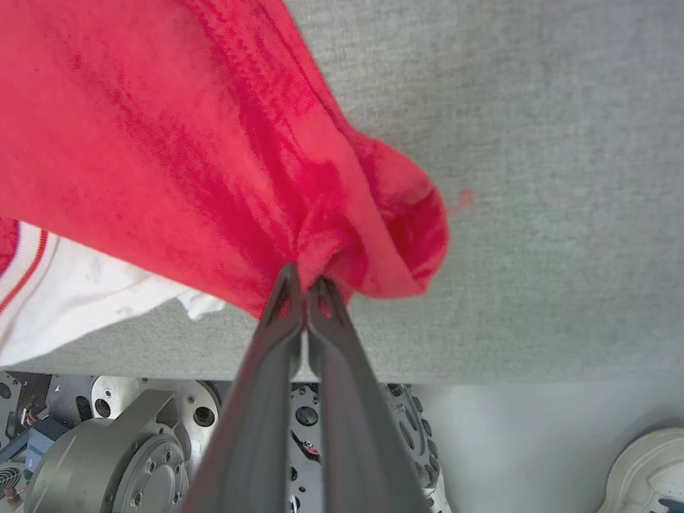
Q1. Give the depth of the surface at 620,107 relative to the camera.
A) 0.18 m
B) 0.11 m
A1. B

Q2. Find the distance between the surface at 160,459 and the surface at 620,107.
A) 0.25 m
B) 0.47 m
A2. B

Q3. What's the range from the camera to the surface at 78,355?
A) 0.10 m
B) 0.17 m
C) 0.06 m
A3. B

